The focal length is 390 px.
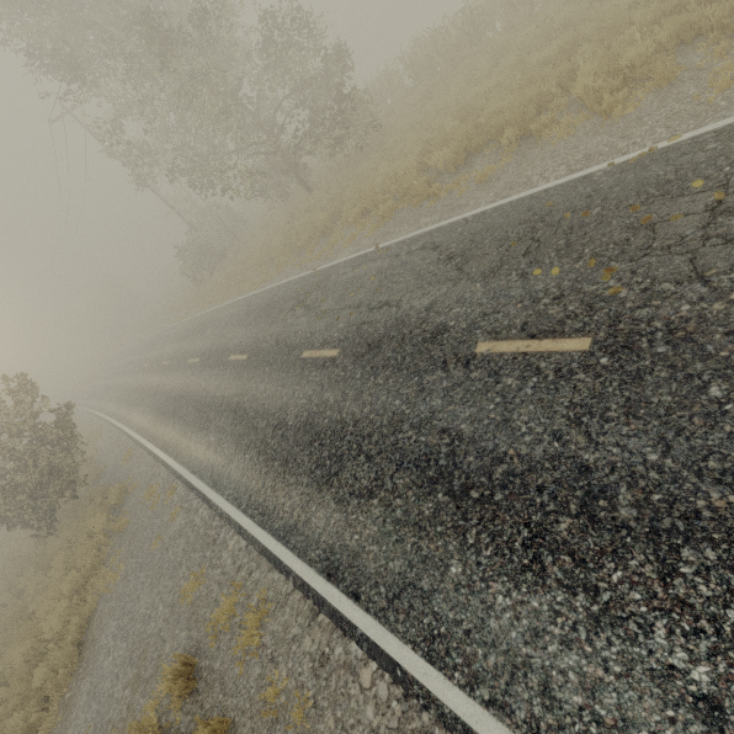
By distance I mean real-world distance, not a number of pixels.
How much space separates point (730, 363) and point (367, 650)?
444 cm

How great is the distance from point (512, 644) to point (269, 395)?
7201mm

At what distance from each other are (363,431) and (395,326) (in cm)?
217

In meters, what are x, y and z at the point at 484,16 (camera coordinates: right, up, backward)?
(5.00, 14.90, -16.55)

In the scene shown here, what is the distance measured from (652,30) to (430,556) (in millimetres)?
11030

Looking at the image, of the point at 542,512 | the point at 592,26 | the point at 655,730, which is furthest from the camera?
the point at 592,26

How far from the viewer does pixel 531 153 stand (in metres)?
8.27

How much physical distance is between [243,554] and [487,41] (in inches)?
729

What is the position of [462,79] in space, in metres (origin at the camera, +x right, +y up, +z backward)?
(3.52, 10.60, -14.38)

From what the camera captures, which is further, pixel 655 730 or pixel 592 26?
pixel 592 26

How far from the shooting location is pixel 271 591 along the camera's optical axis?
581 centimetres

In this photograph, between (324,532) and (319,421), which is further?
(319,421)

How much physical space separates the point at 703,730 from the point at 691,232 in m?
4.43

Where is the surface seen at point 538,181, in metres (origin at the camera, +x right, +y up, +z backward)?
(3.25, 3.51, -7.37)

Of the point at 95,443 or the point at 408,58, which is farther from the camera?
the point at 95,443

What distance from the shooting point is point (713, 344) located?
3.46 m

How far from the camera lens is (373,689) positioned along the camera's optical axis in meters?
4.01

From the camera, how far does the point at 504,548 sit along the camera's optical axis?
3727 millimetres

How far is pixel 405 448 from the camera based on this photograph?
17.5 ft

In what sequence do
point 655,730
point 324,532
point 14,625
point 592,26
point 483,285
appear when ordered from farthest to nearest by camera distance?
point 14,625, point 592,26, point 483,285, point 324,532, point 655,730

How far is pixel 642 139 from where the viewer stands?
6.11 m

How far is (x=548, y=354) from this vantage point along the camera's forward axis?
4603 millimetres

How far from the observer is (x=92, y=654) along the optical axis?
863 cm
